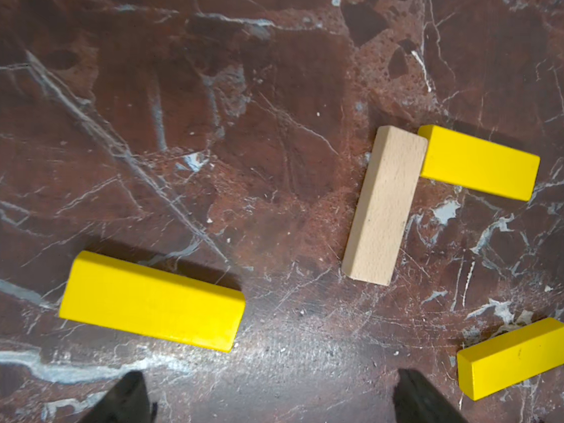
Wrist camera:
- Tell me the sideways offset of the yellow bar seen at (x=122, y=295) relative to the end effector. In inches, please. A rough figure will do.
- Left by 3 inches
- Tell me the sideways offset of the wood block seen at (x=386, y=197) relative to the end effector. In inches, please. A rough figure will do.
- Right by 3 inches
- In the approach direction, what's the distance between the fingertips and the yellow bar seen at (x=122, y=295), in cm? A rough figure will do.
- 7 centimeters
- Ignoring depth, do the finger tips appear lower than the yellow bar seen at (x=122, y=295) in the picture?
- Yes
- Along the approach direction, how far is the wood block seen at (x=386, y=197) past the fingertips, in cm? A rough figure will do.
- 12 centimeters
